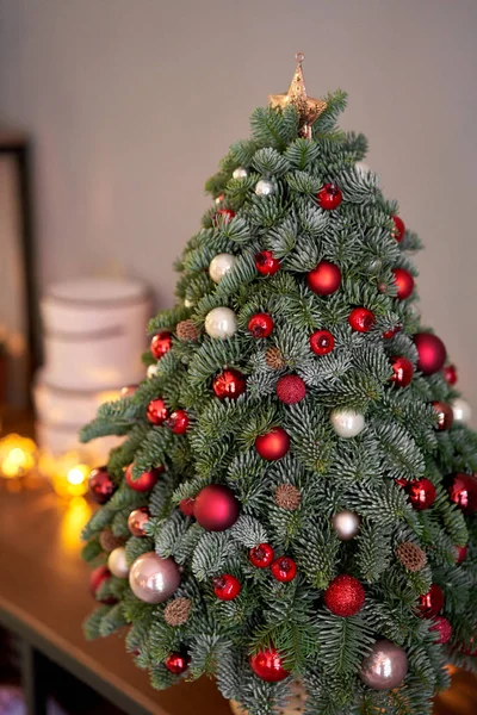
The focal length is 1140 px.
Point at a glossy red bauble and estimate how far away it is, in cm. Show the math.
Location: (216, 508)
Endpoints: (211, 484), (221, 530)
Size in the image = √((221 − 211)² + (530 − 484)²) = 47 px
True size ≈ 3.7 cm
Distance = focal length × true size / size in the image = 1140 × 3.7 / 47 = 89.7 cm
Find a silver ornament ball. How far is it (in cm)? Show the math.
Location: (154, 578)
Endpoints: (130, 571), (178, 585)
Size in the image = √((178 − 130)² + (585 − 571)²) = 50 px
True size ≈ 4.0 cm
Distance = focal length × true size / size in the image = 1140 × 4.0 / 50 = 91.2 cm
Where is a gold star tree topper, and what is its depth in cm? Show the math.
Location: (299, 100)
Endpoints: (296, 54), (310, 138)
Size in the image = √((310 − 296)² + (138 − 54)²) = 85 px
True size ≈ 7.0 cm
Distance = focal length × true size / size in the image = 1140 × 7.0 / 85 = 93.9 cm
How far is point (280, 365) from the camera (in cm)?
87.7
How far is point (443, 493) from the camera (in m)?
0.940
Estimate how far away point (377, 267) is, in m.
0.897
